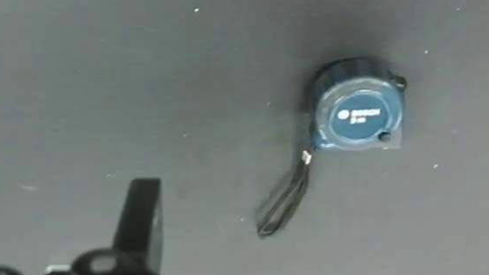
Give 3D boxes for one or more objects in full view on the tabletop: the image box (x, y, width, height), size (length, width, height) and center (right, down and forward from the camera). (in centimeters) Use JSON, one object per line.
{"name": "blue tape measure", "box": [257, 57, 150, 180], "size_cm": [16.5, 6.9, 3.6], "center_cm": [6.3, 1.7, 46.6]}

